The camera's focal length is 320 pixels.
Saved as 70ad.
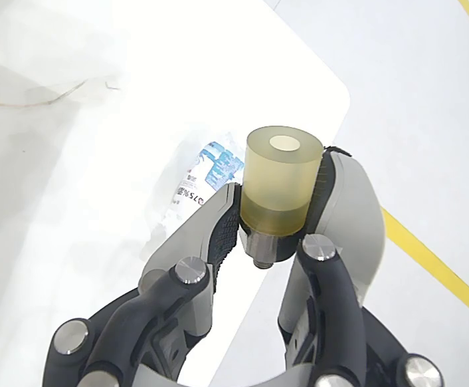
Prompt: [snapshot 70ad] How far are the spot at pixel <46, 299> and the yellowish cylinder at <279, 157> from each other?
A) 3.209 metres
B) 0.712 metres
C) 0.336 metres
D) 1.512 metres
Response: C

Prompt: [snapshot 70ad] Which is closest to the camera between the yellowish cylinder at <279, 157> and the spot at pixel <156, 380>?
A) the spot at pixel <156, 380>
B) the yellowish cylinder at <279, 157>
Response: A

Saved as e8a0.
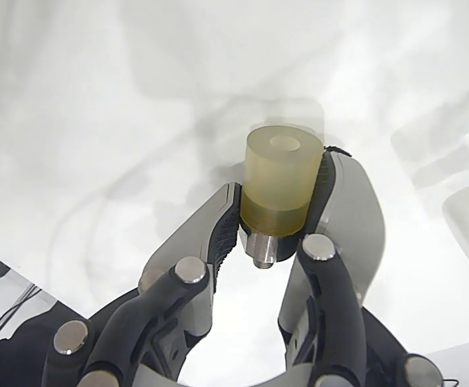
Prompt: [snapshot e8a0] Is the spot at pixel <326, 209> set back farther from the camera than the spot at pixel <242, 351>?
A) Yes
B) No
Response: B

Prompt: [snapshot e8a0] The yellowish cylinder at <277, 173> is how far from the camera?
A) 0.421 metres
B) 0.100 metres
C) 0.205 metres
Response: B

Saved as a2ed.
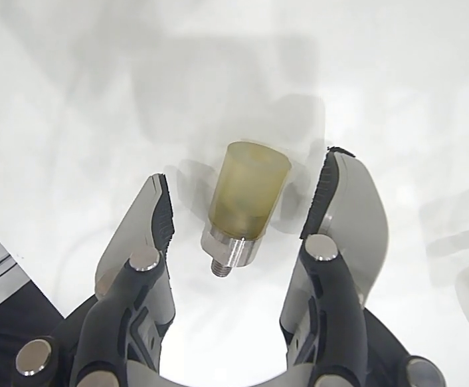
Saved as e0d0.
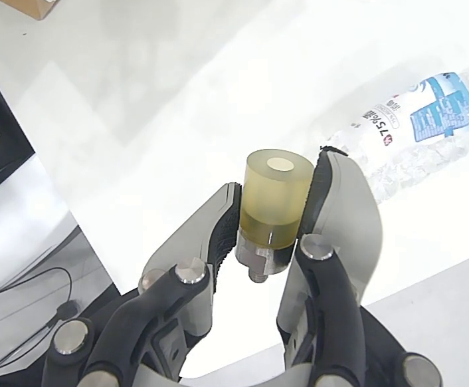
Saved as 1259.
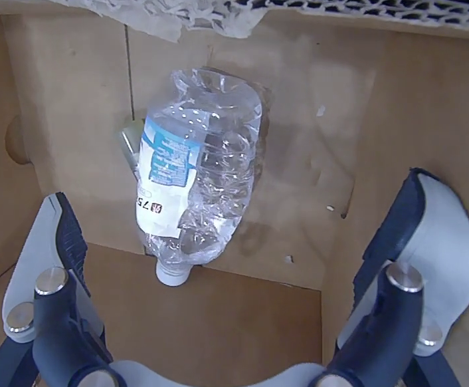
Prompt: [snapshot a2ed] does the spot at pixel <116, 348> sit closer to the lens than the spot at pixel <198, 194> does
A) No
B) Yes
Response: B

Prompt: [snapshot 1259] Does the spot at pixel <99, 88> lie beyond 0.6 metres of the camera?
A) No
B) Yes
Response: A

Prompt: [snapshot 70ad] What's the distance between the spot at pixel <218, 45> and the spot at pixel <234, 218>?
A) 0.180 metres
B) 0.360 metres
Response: B

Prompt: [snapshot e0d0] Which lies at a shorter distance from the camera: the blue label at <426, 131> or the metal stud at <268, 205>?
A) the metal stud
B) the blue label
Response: A

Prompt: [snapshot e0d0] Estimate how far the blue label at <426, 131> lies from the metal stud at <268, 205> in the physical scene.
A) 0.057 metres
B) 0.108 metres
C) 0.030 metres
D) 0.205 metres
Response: D

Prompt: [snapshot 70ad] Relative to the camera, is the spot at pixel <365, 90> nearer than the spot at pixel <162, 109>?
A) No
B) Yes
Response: A

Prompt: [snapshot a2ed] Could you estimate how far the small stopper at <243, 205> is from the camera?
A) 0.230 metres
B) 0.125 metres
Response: B

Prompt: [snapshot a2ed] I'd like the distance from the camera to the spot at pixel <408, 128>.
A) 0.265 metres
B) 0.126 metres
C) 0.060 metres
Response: B

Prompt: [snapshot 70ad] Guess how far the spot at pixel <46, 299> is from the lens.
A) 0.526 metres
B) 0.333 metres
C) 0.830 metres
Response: B

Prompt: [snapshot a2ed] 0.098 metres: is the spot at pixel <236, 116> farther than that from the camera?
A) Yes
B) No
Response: A

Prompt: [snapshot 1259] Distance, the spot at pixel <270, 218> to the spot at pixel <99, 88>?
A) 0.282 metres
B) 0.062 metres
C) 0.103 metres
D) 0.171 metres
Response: D

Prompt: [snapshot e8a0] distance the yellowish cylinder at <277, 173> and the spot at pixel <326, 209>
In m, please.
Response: 0.018 metres

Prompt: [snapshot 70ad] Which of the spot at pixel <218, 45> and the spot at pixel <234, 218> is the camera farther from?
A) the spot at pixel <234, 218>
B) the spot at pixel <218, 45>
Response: B

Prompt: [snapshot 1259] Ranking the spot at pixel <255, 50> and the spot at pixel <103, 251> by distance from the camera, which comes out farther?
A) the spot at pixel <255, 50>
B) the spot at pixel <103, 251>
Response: B

